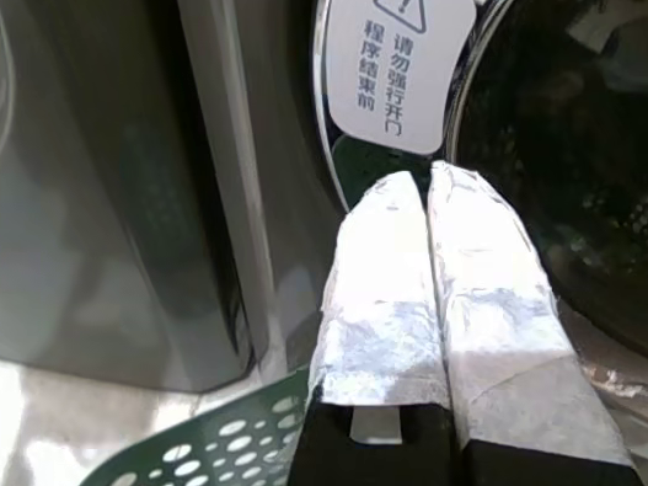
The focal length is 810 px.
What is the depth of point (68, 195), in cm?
53.6
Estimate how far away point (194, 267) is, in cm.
62.3
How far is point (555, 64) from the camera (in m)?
0.29
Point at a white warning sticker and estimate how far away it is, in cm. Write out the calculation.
Location: (401, 9)
Endpoints: (328, 23), (457, 57)
Size in the image = sqrt((457 - 328)^2 + (57 - 23)^2) = 133 px
Physical size ≈ 5.1 cm
Depth = focal length * physical size / size in the image = 810 * 5.1 / 133 = 31.1 cm
